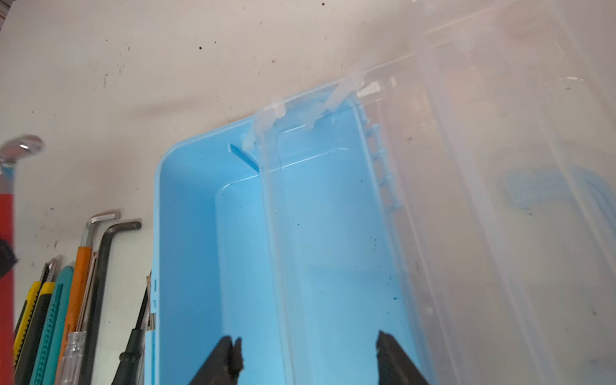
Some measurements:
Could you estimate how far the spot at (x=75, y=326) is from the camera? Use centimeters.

Depth: 28 cm.

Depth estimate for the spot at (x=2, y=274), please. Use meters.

I'd estimate 0.17 m.

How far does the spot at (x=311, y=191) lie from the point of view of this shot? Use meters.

About 0.25 m.

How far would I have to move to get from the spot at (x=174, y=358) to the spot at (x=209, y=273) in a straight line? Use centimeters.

Somewhere around 6 cm.

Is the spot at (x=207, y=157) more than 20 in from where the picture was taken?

No

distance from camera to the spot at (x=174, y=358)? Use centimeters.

Maybe 18 cm.

